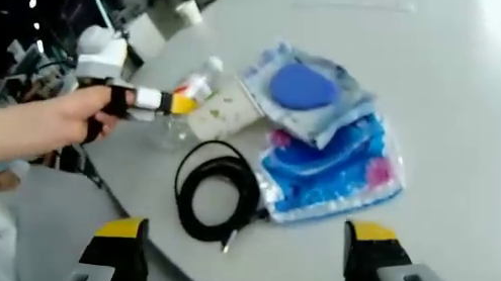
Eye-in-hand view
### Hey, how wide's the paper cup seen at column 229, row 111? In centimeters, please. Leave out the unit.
5.1

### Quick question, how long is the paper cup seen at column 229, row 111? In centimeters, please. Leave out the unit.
7.9

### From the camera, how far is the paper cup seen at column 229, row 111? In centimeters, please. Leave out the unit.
24.7

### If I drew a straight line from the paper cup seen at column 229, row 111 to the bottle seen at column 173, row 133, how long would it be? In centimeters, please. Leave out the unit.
14.5

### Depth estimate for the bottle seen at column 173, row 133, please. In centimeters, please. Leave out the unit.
34.7

